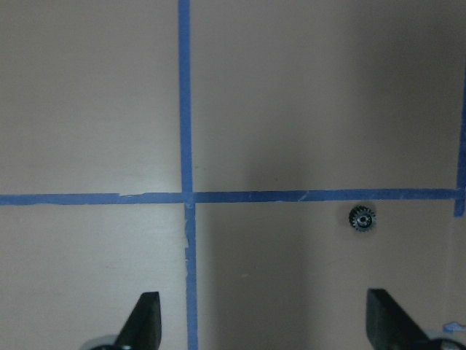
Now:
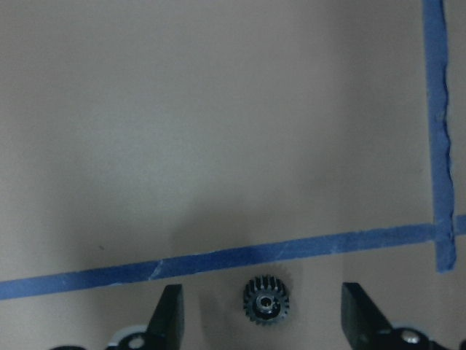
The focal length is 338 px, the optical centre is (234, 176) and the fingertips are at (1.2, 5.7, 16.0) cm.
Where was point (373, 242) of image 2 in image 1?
[422, 195]
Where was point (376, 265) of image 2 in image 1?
[422, 209]
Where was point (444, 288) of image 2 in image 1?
[456, 227]
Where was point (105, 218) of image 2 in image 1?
[281, 162]
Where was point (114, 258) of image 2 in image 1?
[281, 186]
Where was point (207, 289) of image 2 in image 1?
[330, 210]
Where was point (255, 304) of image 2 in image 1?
[357, 220]
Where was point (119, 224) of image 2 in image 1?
[287, 166]
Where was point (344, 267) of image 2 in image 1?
[405, 207]
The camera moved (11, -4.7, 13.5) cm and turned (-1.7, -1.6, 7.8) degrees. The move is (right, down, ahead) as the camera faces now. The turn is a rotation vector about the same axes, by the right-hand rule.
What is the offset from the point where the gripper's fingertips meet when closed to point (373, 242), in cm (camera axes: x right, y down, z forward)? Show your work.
Match in image 1: (422, 195)
Lens distortion: small
With the camera's turn undone = (422, 195) rotated by (1.7, 1.6, -7.8) degrees = (435, 158)
Disparity in y = 158 - 242 = -84 px
Pixels from centre = 158 - 176 = -18 px
Depth = (focal length · move down - pixels from centre · move ahead) / disparity = (338 · (-4.7) - (-18) · 13.5) / (-84) = (-1588.6 - (-243)) / (-84) = -1345.6 / (-84) = 16.0 cm
Right of the camera = (x - centre x) · depth / focal length = (373 - 234) · 16.0 / 338 = 6.6 cm
Down from the camera = (y - centre y) · depth / focal length = (242 - 176) · 16.0 / 338 = 3.1 cm
Offset = (right, down, depth) - fingertips = (6.6, 3.1, 16.0) - (1.2, 5.7, 16.0) = (5.4, -2.6, 0.0) cm
Is that point where the fingertips would close? no
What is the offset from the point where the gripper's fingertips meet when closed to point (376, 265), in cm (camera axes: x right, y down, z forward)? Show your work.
Match in image 1: (422, 209)
Lens distortion: small
With the camera's turn undone = (422, 209) rotated by (1.7, 1.6, -7.8) degrees = (436, 173)
Disparity in y = 173 - 265 = -92 px
Pixels from centre = 173 - 176 = -3 px
Depth = (focal length · move down - pixels from centre · move ahead) / disparity = (338 · (-4.7) - (-3) · 13.5) / (-92) = (-1588.6 - (-40.5)) / (-92) = -1548.1 / (-92) = 16.8 cm
Right of the camera = (x - centre x) · depth / focal length = (376 - 234) · 16.8 / 338 = 7.1 cm
Down from the camera = (y - centre y) · depth / focal length = (265 - 176) · 16.8 / 338 = 4.4 cm
Offset = (right, down, depth) - fingertips = (7.1, 4.4, 16.8) - (1.2, 5.7, 16.0) = (5.9, -1.3, 0.8) cm
Is that point where the fingertips would close? no
